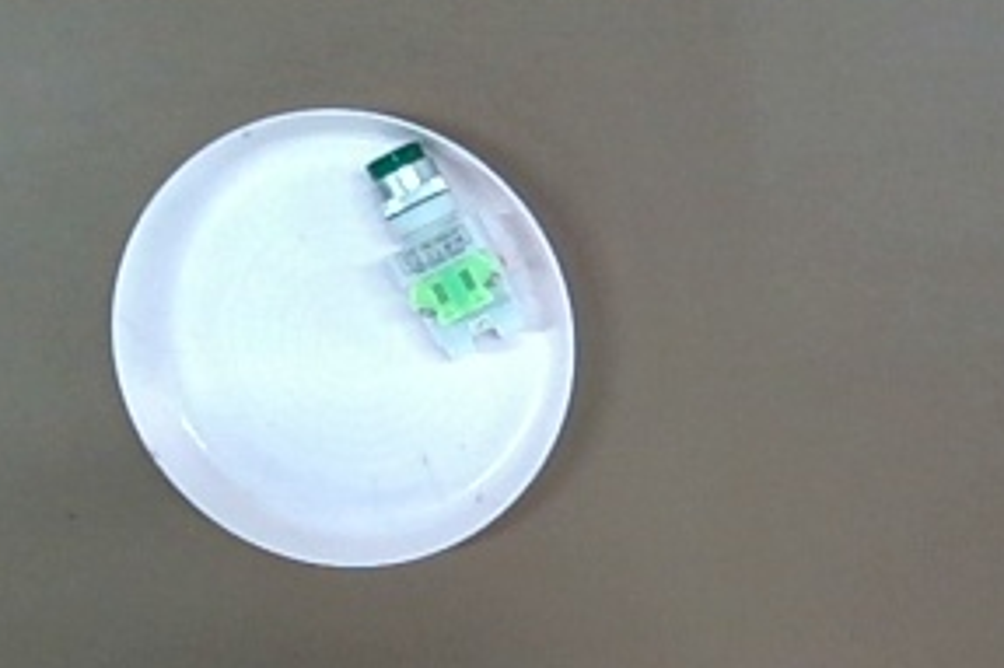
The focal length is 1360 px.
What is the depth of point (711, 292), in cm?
55.6
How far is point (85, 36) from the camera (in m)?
0.53
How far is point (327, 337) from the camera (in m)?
0.56
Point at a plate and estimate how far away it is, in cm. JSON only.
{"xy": [295, 400], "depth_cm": 56.2}
